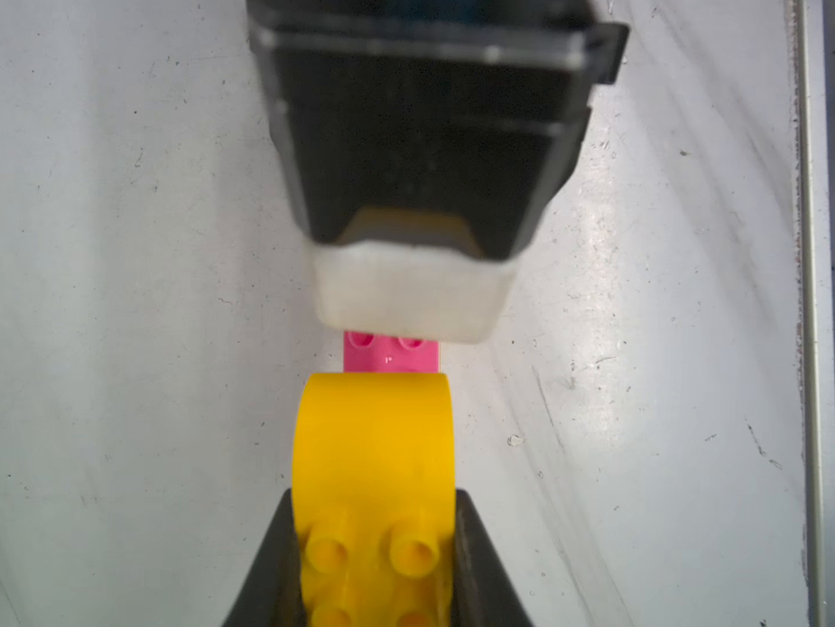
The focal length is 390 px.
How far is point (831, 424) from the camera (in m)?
0.187
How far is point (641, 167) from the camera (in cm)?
19.3
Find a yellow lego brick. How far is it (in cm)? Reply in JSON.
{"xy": [372, 494], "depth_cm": 7.4}
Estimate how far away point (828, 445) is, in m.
0.187
